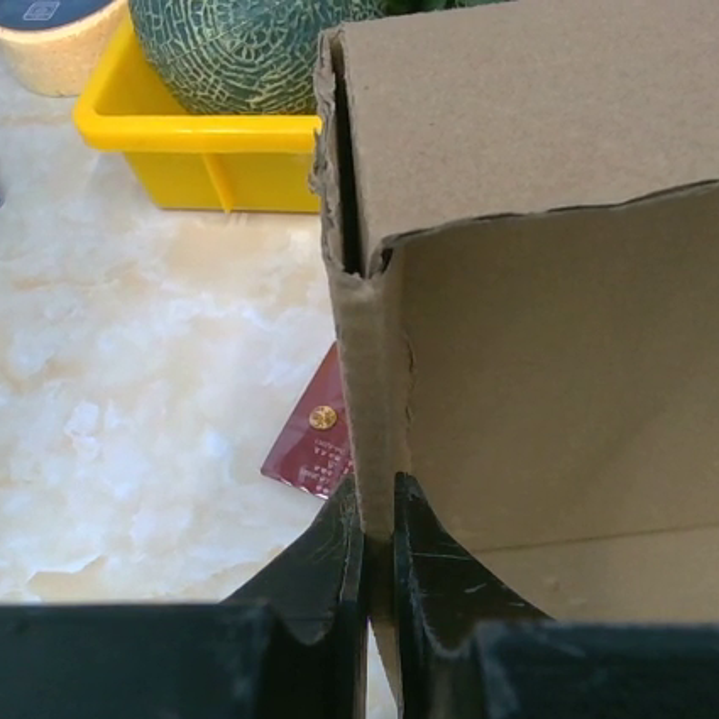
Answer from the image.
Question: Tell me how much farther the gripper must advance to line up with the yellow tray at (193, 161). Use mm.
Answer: 199

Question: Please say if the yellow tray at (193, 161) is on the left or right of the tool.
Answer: left

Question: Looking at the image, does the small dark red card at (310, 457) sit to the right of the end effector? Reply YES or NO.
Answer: NO.

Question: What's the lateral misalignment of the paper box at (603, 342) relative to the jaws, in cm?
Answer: 6 right

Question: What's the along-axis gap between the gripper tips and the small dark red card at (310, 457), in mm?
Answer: 74

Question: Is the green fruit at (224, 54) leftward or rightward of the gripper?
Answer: left

